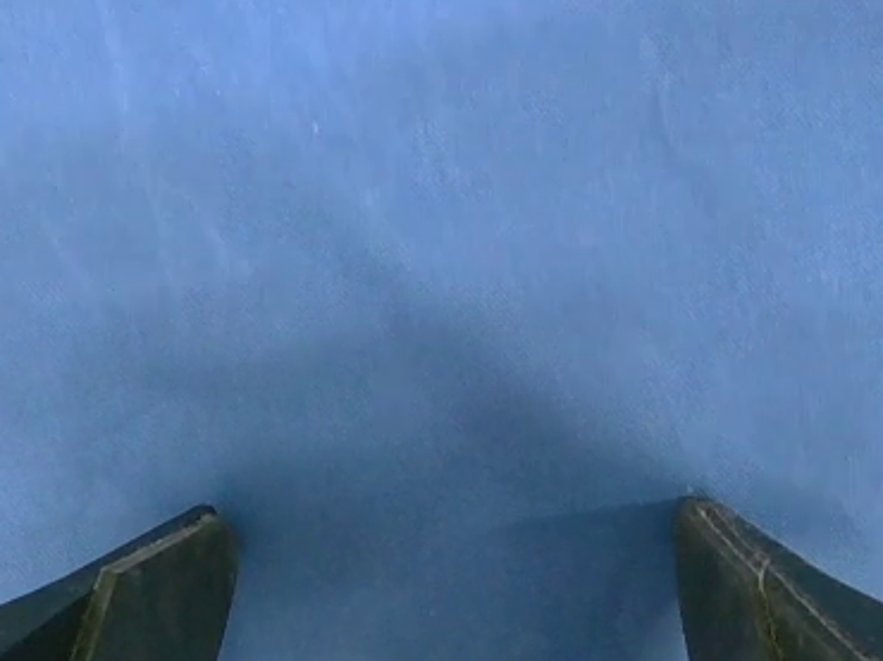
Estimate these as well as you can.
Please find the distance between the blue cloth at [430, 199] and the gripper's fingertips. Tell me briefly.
Roughly 5.1 cm.

